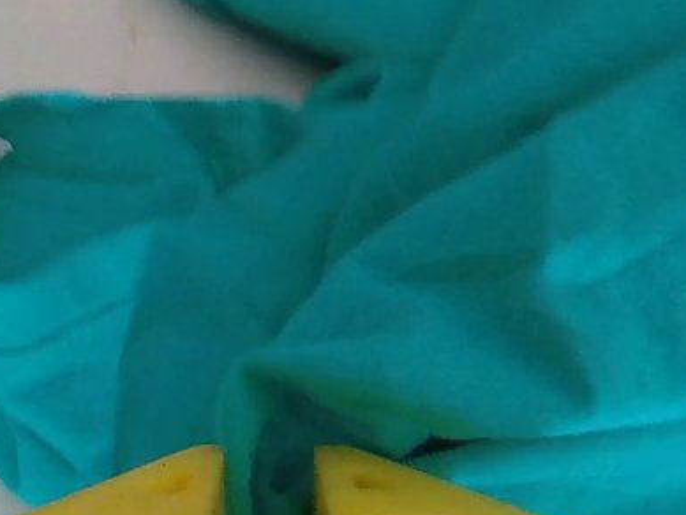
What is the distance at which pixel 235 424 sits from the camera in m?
0.09

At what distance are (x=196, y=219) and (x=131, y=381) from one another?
0.04 meters

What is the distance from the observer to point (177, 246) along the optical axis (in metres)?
0.18

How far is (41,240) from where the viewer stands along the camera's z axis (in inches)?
6.66

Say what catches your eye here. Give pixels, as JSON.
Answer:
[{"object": "t-shirt", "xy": [540, 154]}]

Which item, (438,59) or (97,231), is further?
(438,59)

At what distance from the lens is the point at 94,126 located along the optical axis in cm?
18.7

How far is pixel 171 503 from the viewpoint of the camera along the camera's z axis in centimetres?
7.4

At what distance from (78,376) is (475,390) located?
4.10 inches

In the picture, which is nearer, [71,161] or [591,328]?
[591,328]

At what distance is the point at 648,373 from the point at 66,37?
18.1 cm

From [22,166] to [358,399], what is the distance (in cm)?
13.1

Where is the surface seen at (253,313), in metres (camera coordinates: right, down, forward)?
(-0.022, 0.014, 0.171)

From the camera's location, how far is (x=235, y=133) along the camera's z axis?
19.4 cm

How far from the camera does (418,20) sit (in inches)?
8.23

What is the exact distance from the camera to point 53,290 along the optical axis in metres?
0.16

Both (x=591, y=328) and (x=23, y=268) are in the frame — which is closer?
(x=591, y=328)

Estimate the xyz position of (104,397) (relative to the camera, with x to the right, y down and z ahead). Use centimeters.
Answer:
(-5.6, 3.3, 15.9)
